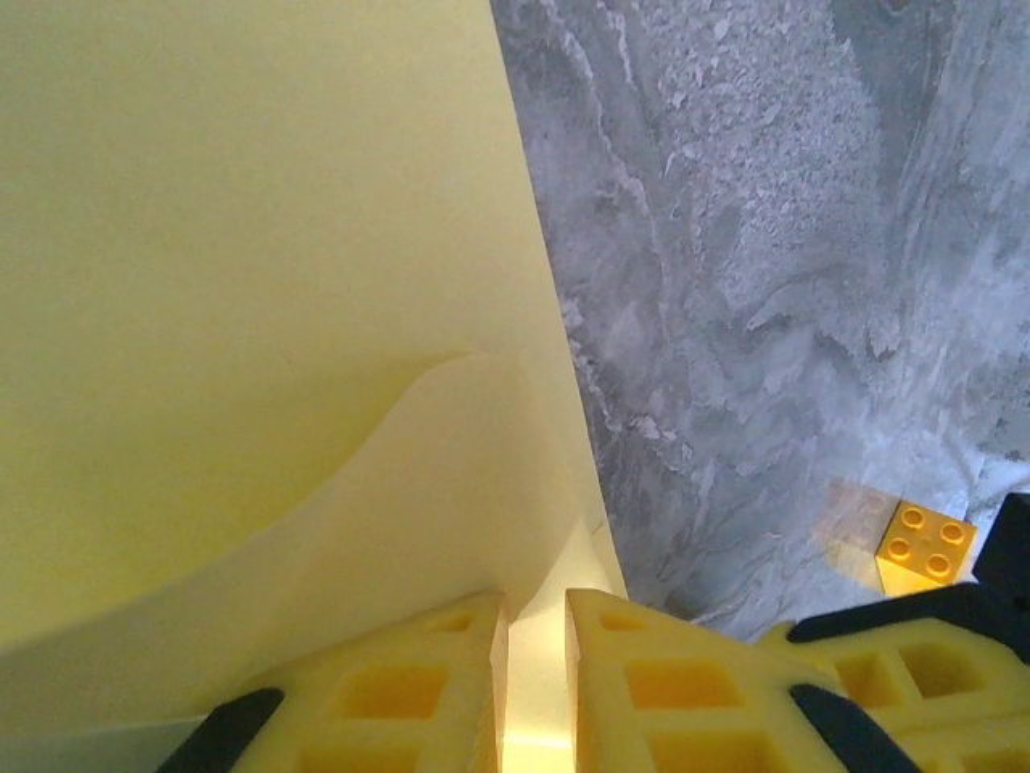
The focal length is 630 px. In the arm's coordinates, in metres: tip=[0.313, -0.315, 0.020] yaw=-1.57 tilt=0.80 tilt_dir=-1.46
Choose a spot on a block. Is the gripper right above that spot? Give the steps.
Block: at (924, 548)
Where the gripper would land: (518, 616)
Gap right in the picture ≈ 0.246 m
Gap up in the picture ≈ -0.108 m, after correcting for the viewing angle (in raw pixels, the point is above the landing spot)
Picture right, in the arm's axes = (cos(yaw), sin(yaw)) = (cos(-1.57), sin(-1.57)) = (0.001, -1.000)
Picture up, in the arm's axes = (-sin(yaw), cos(yaw)) = (1.000, 0.001)
Move = gap right × picture right + gap up × picture up = 0.246 × (0.001, -1.000) + (-0.108) × (1.000, 0.001) = (-0.108, -0.246) m
Goal = tip + move = (0.313, -0.315) + (-0.108, -0.246) = (0.205, -0.561) m
Distance to move = √((-0.108)² + (-0.246)²) = 0.269 m
Lined up (within 0.02 m)? 0.269 ≥ 0.02, so no
